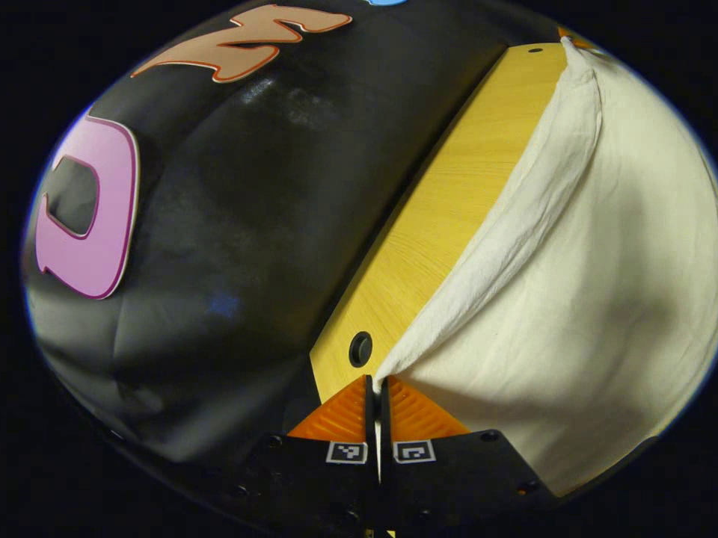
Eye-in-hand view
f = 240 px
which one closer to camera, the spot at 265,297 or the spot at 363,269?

The spot at 265,297.

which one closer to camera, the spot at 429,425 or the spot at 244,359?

The spot at 429,425.

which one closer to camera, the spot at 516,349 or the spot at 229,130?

The spot at 516,349.

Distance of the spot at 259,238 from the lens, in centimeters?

~28.4 cm.

